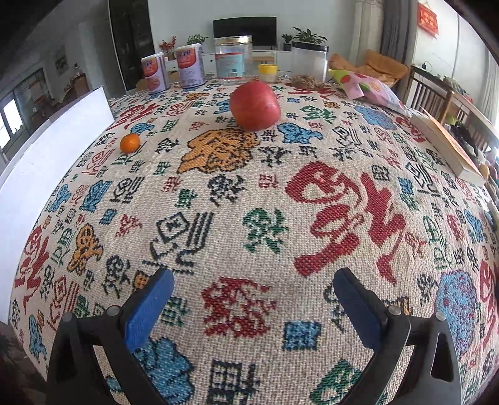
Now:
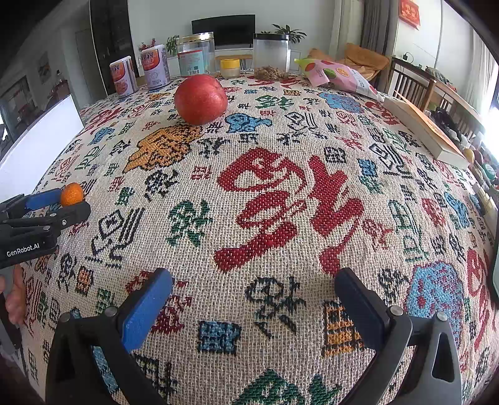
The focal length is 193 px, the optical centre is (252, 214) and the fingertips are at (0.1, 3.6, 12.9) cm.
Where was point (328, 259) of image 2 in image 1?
[383, 265]
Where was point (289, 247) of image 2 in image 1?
[355, 255]
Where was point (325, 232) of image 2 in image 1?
[379, 243]
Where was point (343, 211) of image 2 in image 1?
[391, 225]
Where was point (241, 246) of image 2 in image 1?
[317, 254]
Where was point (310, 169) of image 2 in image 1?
[362, 185]
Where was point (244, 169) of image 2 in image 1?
[308, 181]
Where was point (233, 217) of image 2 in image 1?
[307, 227]
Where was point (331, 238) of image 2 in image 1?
[384, 248]
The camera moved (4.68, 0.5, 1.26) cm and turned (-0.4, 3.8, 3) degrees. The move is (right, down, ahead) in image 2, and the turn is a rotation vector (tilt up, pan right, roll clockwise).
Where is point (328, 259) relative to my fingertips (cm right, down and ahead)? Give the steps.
In image 1: (383, 265)
Lens distortion: too large to triangulate
Depth by eye ≈ 11.6 cm
Right of the camera ≈ 4.9 cm
Down from the camera ≈ 2.9 cm
From the fingertips = (right, down, depth) − fingertips = (4.9, 2.9, 11.6) − (0.1, 3.6, 12.9) = (4.8, -0.7, -1.3) cm
Between the fingers? maybe
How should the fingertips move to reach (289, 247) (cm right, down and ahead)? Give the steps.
In image 1: (355, 255)
Lens distortion: too large to triangulate
Depth by eye ≈ 12.2 cm
Right of the camera = (x − centre x) × depth ÷ focal length = (289 − 252) × 12.2 ÷ 193 = 2.3 cm
Down from the camera = (y − centre y) × depth ÷ focal length = (247 − 214) × 12.2 ÷ 193 = 2.1 cm
From the fingertips = (right, down, depth) − fingertips = (2.3, 2.1, 12.2) − (0.1, 3.6, 12.9) = (2.2, -1.5, -0.7) cm
Between the fingers? maybe
